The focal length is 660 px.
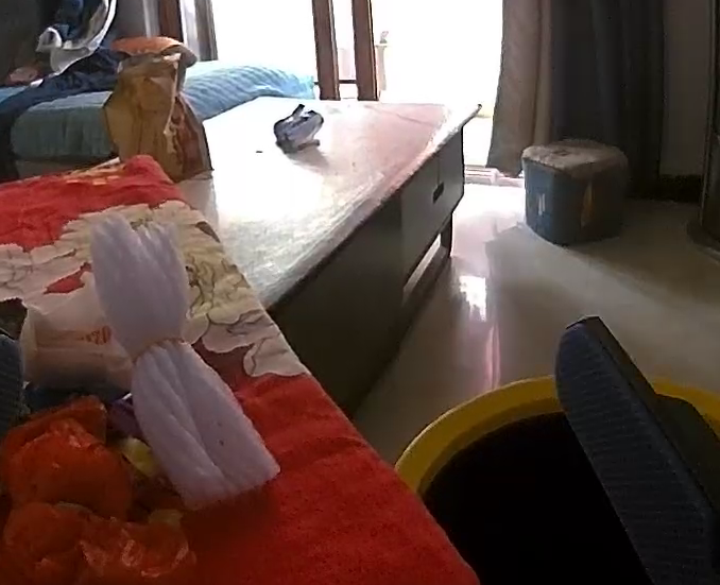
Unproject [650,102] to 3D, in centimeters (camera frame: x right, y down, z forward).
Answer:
(95.3, -56.4, 190.6)

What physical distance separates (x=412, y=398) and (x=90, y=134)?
51.35 inches

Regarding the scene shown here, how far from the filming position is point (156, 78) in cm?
114.5

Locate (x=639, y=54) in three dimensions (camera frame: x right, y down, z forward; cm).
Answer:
(90.8, -70.3, 184.5)

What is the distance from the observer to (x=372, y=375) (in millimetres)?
1305

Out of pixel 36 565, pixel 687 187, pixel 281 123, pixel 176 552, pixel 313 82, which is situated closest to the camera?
pixel 36 565

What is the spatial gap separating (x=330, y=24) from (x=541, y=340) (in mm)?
1684

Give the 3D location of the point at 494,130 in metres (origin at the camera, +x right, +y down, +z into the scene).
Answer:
(0.463, -0.535, 2.146)

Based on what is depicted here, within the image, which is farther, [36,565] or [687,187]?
[687,187]

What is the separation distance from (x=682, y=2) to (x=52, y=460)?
2.10 m

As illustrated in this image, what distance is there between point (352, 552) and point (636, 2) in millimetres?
1994

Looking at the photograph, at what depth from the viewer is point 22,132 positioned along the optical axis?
6.569 ft

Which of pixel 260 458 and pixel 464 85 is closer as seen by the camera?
pixel 260 458

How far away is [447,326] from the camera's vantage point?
1.54 m

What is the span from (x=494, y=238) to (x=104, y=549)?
5.988 ft

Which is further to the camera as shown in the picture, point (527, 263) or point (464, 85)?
point (464, 85)

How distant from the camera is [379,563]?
254 millimetres

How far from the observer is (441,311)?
1.61 metres

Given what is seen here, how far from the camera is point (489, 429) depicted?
1.435 feet

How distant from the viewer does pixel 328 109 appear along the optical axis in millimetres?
1746

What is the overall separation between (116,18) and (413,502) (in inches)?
114.33

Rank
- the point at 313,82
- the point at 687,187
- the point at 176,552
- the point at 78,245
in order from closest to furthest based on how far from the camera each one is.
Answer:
the point at 176,552
the point at 78,245
the point at 687,187
the point at 313,82

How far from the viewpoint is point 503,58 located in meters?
2.02
